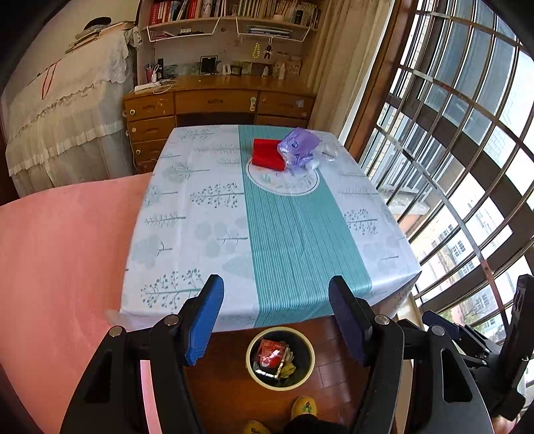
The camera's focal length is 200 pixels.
If the only one of the wooden dresser and the red wrapper left unmoved is the one nearest the lens, is the red wrapper left unmoved? -> Yes
If the photo were a map with north at the top, would the wooden dresser be north of the red wrapper? -> Yes
